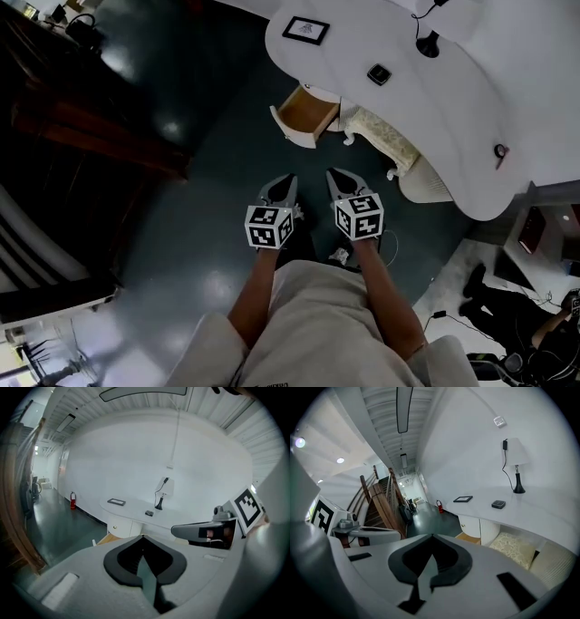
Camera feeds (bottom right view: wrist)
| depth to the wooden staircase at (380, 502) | 80 cm. |
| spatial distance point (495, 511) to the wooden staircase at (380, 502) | 118 cm. |
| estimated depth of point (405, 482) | 448 cm. |
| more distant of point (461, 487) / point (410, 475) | Point (410, 475). |
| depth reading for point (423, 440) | 161 cm. |
